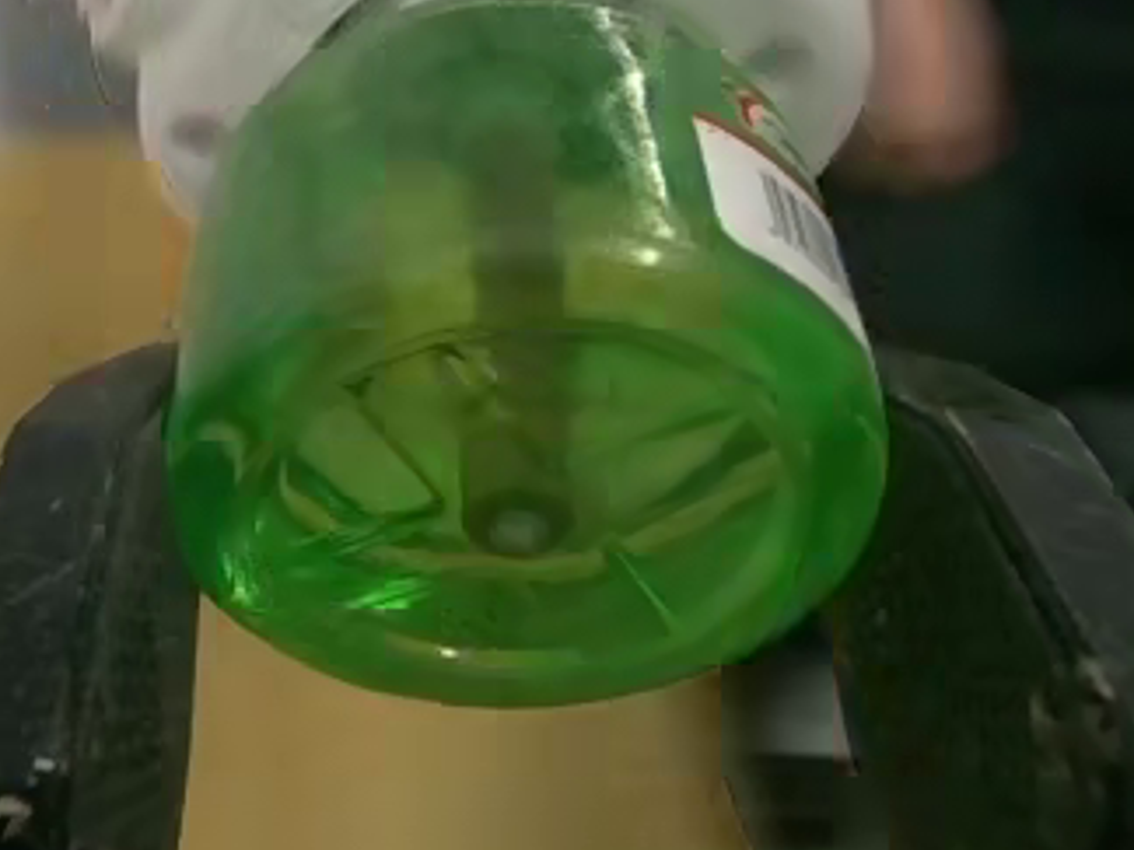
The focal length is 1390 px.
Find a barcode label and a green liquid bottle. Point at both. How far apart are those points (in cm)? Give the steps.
Barcode label: pixel (761, 204), depth ≈ 7.8 cm
Green liquid bottle: pixel (530, 414), depth ≈ 7.6 cm
Offset in the image plane ≈ 1.8 cm
Depth offset = 7.8 − 7.6 = 0.2 cm
Total distance = √(offset in the image plane² + depth offset²) = √(1.8² + 0.2²) = 1.8 cm
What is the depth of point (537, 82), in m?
0.083
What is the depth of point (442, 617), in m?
0.086
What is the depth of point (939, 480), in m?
0.075
